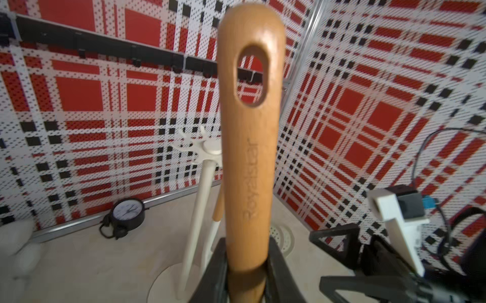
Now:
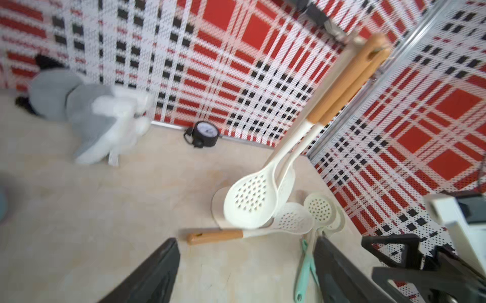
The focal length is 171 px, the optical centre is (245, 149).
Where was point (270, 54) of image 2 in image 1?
[170, 109]
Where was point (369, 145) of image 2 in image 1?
[299, 149]
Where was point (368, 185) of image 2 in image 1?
[308, 186]
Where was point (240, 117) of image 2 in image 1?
[167, 171]
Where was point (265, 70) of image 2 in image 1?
[172, 123]
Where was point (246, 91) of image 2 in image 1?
[161, 148]
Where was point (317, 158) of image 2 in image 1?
hidden
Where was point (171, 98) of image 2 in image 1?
[68, 194]
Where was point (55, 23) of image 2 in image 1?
out of view
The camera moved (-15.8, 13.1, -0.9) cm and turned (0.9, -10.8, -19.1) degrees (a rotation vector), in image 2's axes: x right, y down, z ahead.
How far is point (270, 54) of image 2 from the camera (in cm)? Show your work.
Same point in image 1: (170, 109)
Lens distortion: small, but non-square pixels can throw off triangulation
Depth ≈ 54.7 cm
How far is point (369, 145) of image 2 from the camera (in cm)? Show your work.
Same point in image 1: (299, 149)
Lens distortion: small
Corrected for the turn = (299, 149) rotated by (-0.9, 10.8, 19.1) degrees = (333, 177)
Disparity in x = 333 − 369 = -36 px
Pixels from centre = 333 − 245 = 88 px
Depth = (focal length × move right − pixels from centre × move ahead) ÷ disparity = (171 × (-15.8) − 88 × (-0.9)) ÷ (-36) = (-2701.8 − (-79.2)) ÷ (-36) = -2622.6 ÷ (-36) = 72.8 cm
